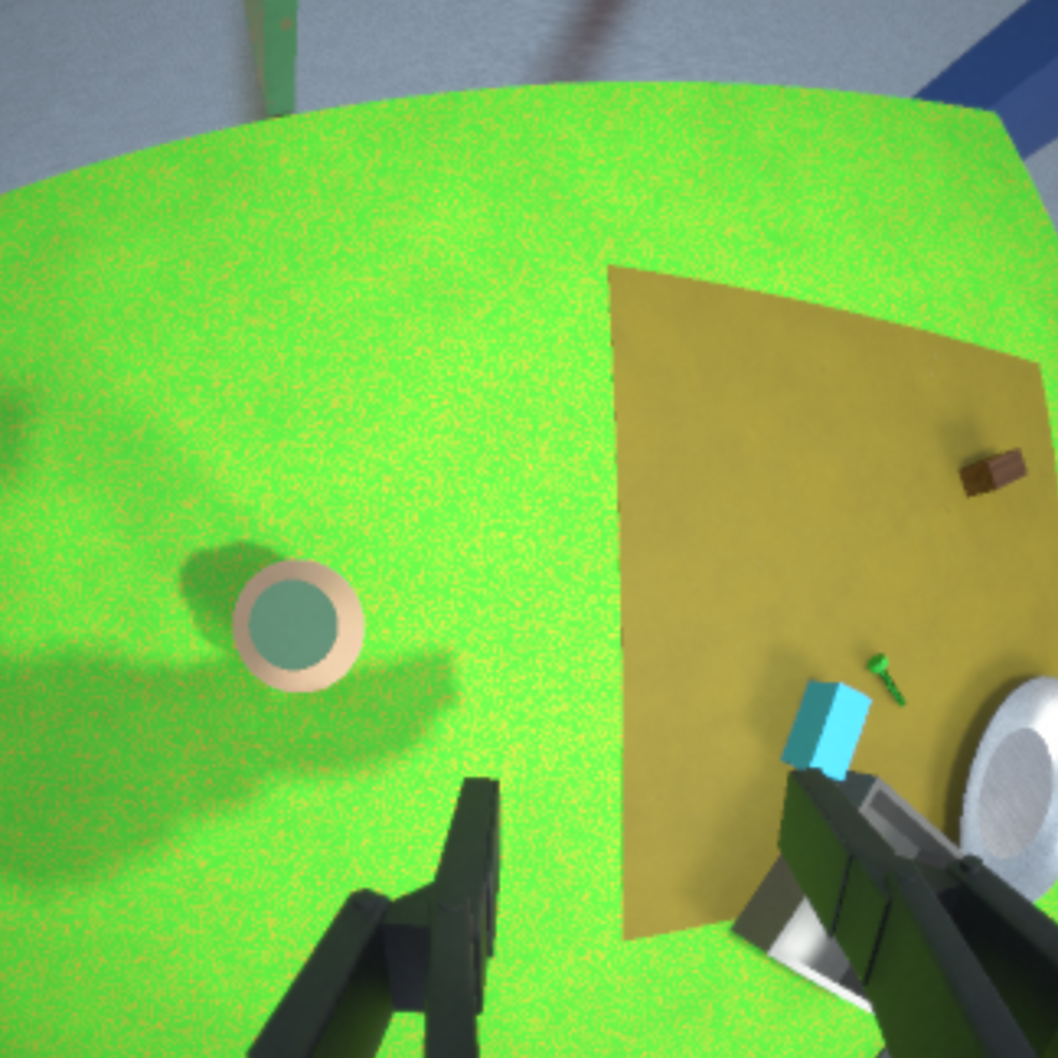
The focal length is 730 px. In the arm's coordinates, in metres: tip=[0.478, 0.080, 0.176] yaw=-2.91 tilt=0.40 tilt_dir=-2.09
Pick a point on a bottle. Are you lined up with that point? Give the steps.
Bottle: pixel (298, 625)
Where the gripper would land: (474, 721)
Gap right in the image ~ -0.086 m
Gap up in the image ~ 0.047 m
Image right, in the arm's axes = (cos(yaw), sin(yaw)) = (cos(-2.91), sin(-2.91)) = (-0.973, -0.230)
Image up, in the arm's axes = (-sin(yaw), cos(yaw)) = (0.230, -0.973)
Move = gap right * image right + gap up * image up = -0.086 * (-0.973, -0.230) + 0.047 * (0.230, -0.973) = (0.094, -0.026) m
Goal = tip + move = (0.478, 0.080) + (0.094, -0.026) = (0.572, 0.054) m
Distance to move = sqrt(0.094**2 + (-0.026)**2) = 0.098 m
Lined up (within 0.02 m)? 0.098 >= 0.02, so no
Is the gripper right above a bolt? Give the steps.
Bolt: pixel (880, 667)
Where the gripper would land: (474, 721)
Gap right in the image ~ 0.258 m
Gap up in the image ~ 0.019 m
Image right, in the arm's axes = (cos(yaw), sin(yaw)) = (cos(-2.91), sin(-2.91)) = (-0.973, -0.230)
Image up, in the arm's axes = (-sin(yaw), cos(yaw)) = (0.230, -0.973)
Move = gap right * image right + gap up * image up = 0.258 * (-0.973, -0.230) + 0.019 * (0.230, -0.973) = (-0.247, -0.078) m
Goal = tip + move = (0.478, 0.080) + (-0.247, -0.078) = (0.231, 0.002) m
Distance to move = sqrt((-0.247)**2 + (-0.078)**2) = 0.259 m
Lined up (within 0.02 m)? 0.259 >= 0.02, so no
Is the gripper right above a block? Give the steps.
Block: pixel (827, 729)
Where the gripper would land: (474, 721)
Gap right in the image ~ 0.199 m
Gap up in the image ~ -0.013 m
Image right, in the arm's axes = (cos(yaw), sin(yaw)) = (cos(-2.91), sin(-2.91)) = (-0.973, -0.230)
Image up, in the arm's axes = (-sin(yaw), cos(yaw)) = (0.230, -0.973)
Move = gap right * image right + gap up * image up = 0.199 * (-0.973, -0.230) + (-0.013) * (0.230, -0.973) = (-0.197, -0.033) m
Goal = tip + move = (0.478, 0.080) + (-0.197, -0.033) = (0.281, 0.047) m
Distance to move = sqrt((-0.197)**2 + (-0.033)**2) = 0.200 m
Lined up (within 0.02 m)? 0.200 >= 0.02, so no
